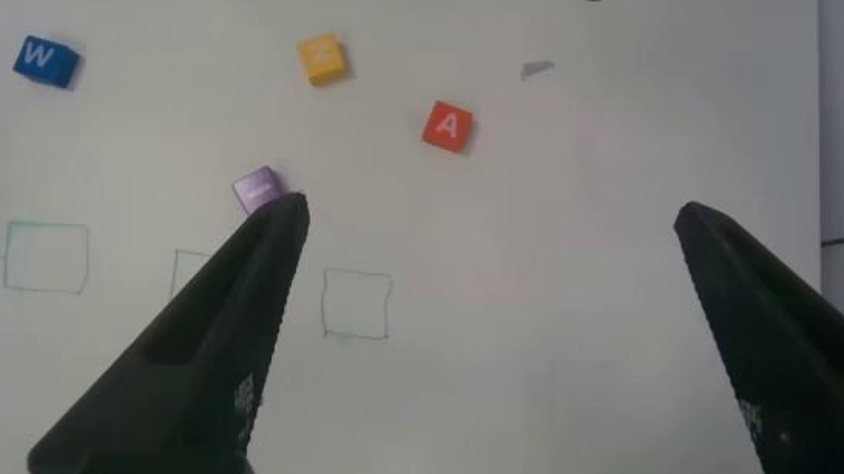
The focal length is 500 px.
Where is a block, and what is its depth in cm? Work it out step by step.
Location: (47, 60)
Opposite edges: (39, 80), (54, 43)
Apparent size = sqrt((54 - 39)^2 + (80 - 43)^2) = 40 px
True size ≈ 3.0 cm
Distance from the camera = focal length * true size / apparent size = 500 * 3.0 / 40 = 37.5 cm
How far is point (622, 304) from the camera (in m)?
0.384
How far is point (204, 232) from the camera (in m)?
0.373
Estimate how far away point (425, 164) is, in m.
0.390
